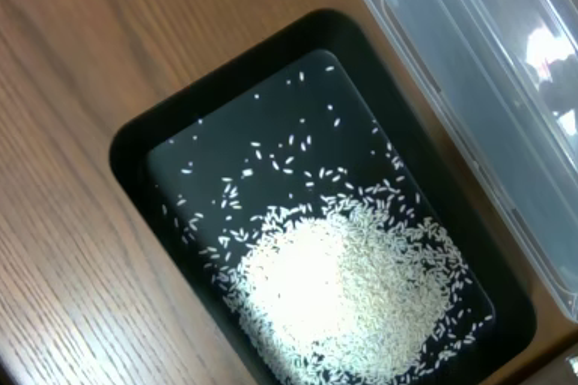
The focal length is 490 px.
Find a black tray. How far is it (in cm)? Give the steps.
Location: (325, 32)
Opposite edges: (214, 318), (440, 162)
Size in pixels = √((440 − 214)² + (318 − 162)²) = 275 px
Actual size ≈ 19.8 cm
Depth = focal length × actual size ÷ size in pixels = 490 × 19.8 ÷ 275 = 35.3 cm
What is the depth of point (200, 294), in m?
0.338
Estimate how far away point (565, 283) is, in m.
0.371
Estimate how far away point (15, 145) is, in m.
0.325
